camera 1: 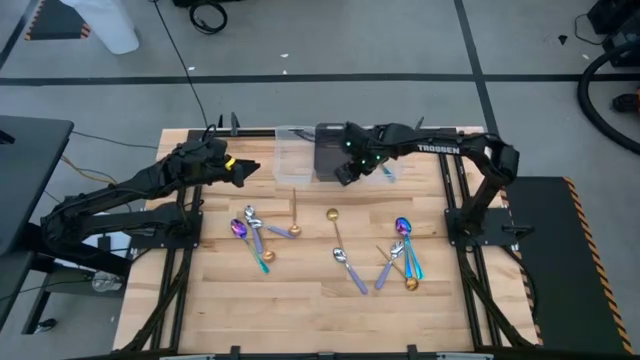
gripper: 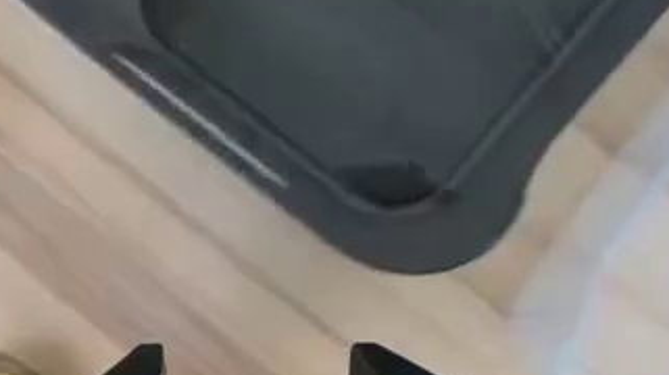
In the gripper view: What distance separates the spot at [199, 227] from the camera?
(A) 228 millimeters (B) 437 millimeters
A

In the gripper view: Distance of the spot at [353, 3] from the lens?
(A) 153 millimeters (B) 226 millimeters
B

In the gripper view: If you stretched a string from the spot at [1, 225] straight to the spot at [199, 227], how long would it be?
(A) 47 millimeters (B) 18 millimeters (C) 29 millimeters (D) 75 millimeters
D

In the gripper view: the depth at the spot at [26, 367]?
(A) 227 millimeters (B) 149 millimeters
A

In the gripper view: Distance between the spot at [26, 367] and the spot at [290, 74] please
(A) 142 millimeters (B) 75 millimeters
A

